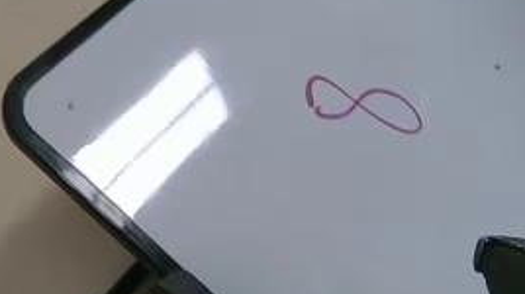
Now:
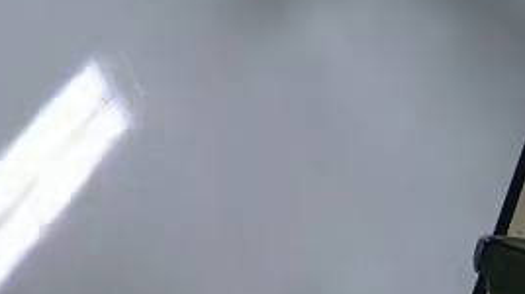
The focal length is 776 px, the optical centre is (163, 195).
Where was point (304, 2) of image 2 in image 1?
out of view
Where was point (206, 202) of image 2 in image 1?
[438, 217]
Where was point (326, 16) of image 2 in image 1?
out of view
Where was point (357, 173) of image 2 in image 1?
out of view
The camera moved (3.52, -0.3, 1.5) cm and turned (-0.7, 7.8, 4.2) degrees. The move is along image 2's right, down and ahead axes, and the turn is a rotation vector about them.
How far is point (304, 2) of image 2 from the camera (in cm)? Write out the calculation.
Match in image 1: out of view, so can't triangulate
Depth by eye ~ 25.4 cm
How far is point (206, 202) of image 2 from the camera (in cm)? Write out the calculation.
Match in image 1: (438, 217)
Lens distortion: small
Corrected for the turn = (438, 217) rotated by (0.7, -7.8, -4.2) degrees = (324, 191)
Shift in x = 324 - 206 = 118 px
Pixels from centre = 324 - 163 = 161 px
Depth = (focal length * move right - pixels from centre * move ahead) / shift = (776 * 3.52 - 161 * 1.5) / 118 = (2731.52 - 241.5) / 118 = 2490.02 / 118 = 21.1 cm
